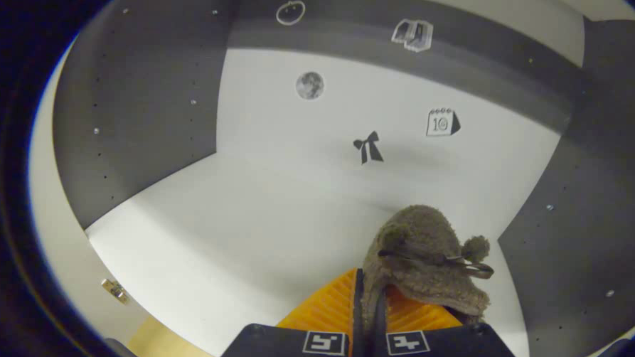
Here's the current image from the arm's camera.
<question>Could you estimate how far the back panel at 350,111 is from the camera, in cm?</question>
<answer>25.9</answer>
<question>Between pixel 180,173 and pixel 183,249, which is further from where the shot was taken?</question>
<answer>pixel 180,173</answer>
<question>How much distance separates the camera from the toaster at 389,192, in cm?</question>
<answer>Not found</answer>
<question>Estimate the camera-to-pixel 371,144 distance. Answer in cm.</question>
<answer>26.8</answer>
